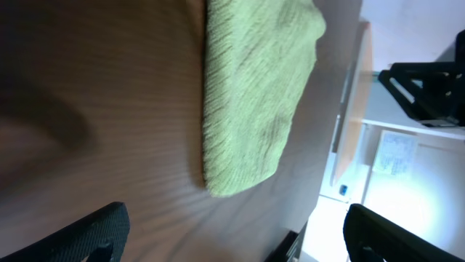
Aligning the TCP with the cloth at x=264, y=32 requires a shift to the right.
The forward offset of the cloth from the gripper's fingertips along the tool axis is 17.4 cm.
From the hand camera's perspective, the cloth is offset from the gripper centerline by 5.8 cm up.
